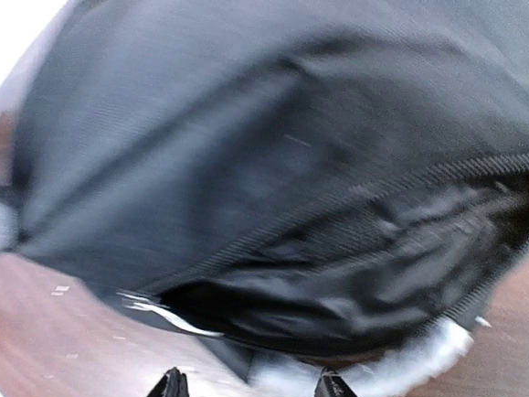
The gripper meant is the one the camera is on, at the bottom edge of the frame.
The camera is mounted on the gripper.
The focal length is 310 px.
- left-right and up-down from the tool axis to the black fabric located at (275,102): right 5 millimetres and up 84 millimetres
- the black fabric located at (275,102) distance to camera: 60 millimetres
